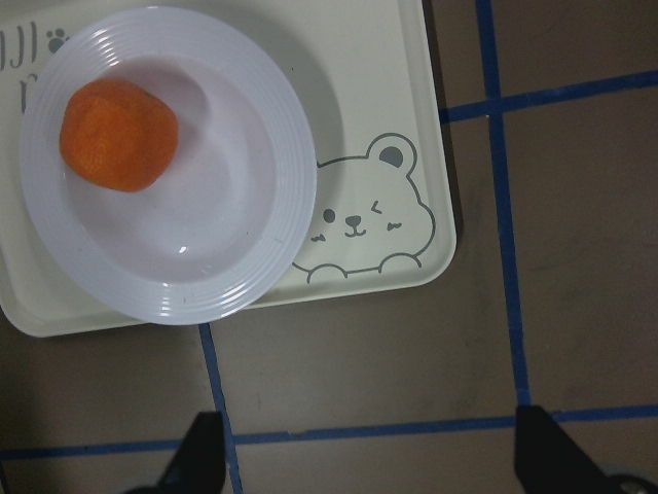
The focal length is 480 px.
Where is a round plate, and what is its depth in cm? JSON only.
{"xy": [183, 251], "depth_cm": 38.0}
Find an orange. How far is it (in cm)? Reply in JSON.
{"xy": [119, 133], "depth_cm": 30.6}
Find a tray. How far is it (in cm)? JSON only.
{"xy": [357, 67], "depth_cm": 33.4}
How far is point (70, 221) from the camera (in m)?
0.38
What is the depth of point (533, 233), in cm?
34.0
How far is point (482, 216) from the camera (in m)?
0.34
